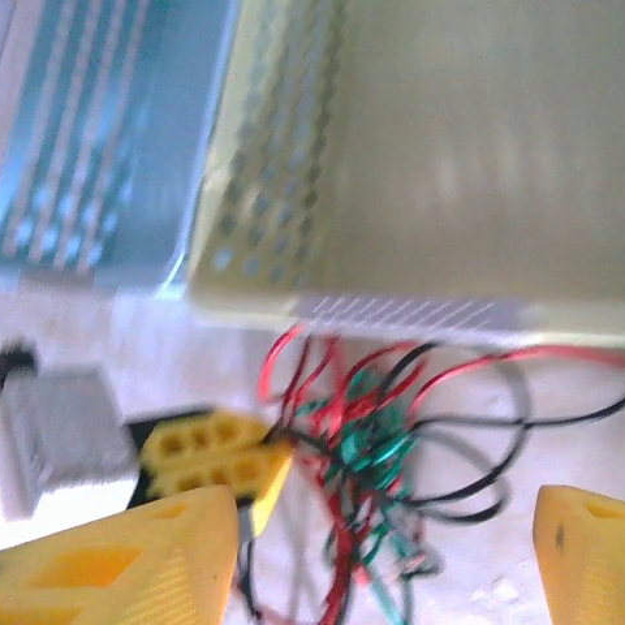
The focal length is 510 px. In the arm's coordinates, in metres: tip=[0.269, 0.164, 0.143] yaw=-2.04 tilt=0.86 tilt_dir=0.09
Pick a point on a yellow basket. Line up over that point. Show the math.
Yellow basket: pixel (513, 156)
Going straight down, the gripper lands at: (558, 475)
Error right in the picture: about -0.007 m
Error up in the picture: about 0.139 m
Picture right, in the arm's axes = (cos(yaw), sin(yaw)) = (cos(-2.04), sin(-2.04)) = (-0.452, -0.892)
Picture up, in the arm's axes = (-sin(yaw), cos(yaw)) = (0.892, -0.452)
Move = error right * picture right + error up * picture up = -0.007 * (-0.452, -0.892) + 0.139 * (0.892, -0.452) = (0.127, -0.057) m
New position = tip + move = (0.269, 0.164) + (0.127, -0.057) = (0.396, 0.107) m
Distance to move = sqrt(0.127^2 + (-0.057)^2) = 0.139 m
Lined up already (within 0.02 m)? 0.139 >= 0.02, so no
